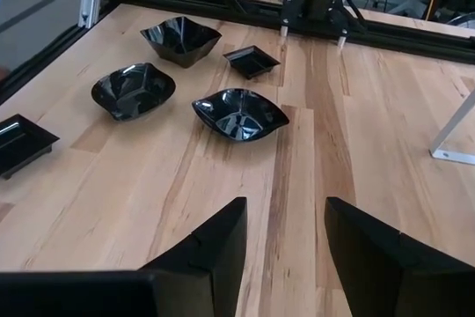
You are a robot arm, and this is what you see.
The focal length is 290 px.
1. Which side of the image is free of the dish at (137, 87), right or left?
right
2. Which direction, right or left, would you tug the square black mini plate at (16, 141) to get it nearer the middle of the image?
right
